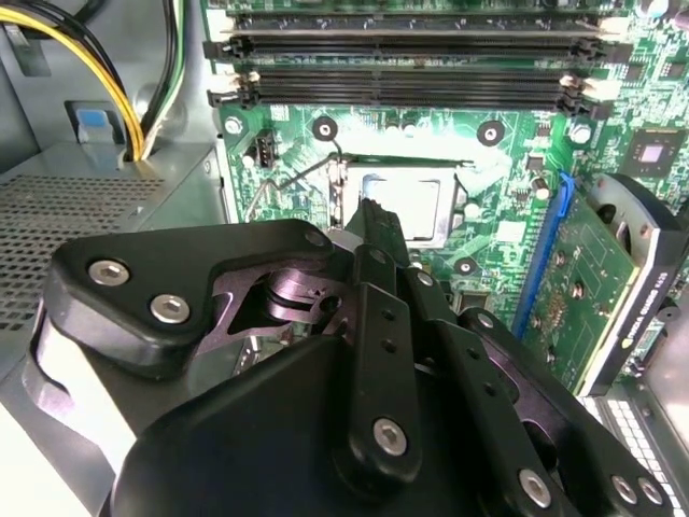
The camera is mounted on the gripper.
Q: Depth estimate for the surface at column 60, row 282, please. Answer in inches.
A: 2.6 inches.
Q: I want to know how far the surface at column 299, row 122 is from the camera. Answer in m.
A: 0.197 metres.
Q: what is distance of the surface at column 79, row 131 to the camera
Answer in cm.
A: 21.8 centimetres.
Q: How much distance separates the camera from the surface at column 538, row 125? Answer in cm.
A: 18.6 centimetres.
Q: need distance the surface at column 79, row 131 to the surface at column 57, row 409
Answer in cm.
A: 18.7 centimetres.
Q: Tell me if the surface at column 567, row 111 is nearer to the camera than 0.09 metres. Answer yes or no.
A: No.
